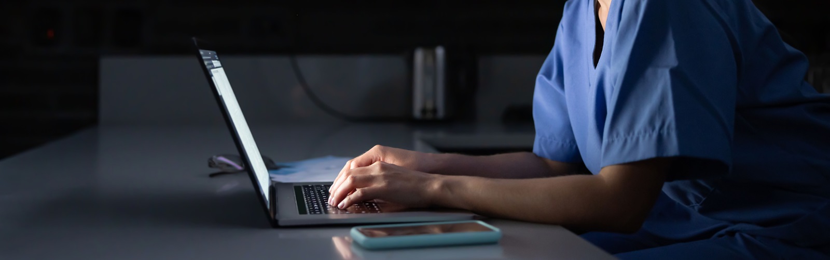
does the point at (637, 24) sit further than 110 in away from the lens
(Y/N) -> N
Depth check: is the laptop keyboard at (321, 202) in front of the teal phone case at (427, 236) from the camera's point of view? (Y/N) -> N
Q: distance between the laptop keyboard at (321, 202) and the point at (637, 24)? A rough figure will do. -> 39 cm
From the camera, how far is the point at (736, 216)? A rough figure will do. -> 130 cm
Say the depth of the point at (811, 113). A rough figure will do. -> 130 cm
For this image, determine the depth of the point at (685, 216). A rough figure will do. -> 136 cm
